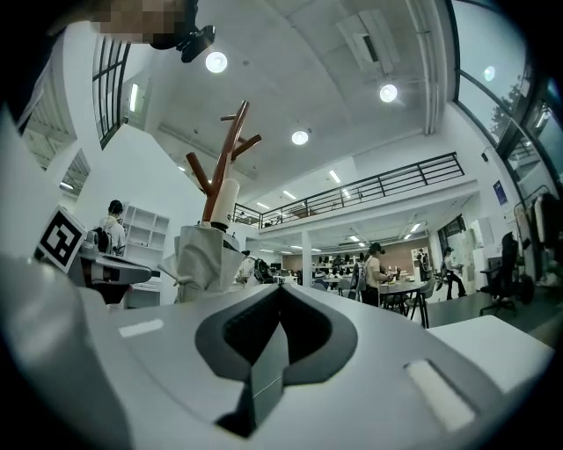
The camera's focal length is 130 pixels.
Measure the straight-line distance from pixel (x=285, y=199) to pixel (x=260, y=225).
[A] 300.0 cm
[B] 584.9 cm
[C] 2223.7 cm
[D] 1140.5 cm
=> [A] 300.0 cm
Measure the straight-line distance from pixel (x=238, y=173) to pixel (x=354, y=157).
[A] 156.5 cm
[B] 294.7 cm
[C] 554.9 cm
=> [C] 554.9 cm
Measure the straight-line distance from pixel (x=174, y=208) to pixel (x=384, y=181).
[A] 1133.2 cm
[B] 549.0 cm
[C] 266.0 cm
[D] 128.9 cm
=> [B] 549.0 cm
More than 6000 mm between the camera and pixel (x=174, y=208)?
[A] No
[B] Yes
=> [A] No
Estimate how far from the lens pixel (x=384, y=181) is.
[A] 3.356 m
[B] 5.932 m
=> [A] 3.356 m
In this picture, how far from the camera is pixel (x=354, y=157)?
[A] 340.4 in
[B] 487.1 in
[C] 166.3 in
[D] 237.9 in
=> [C] 166.3 in
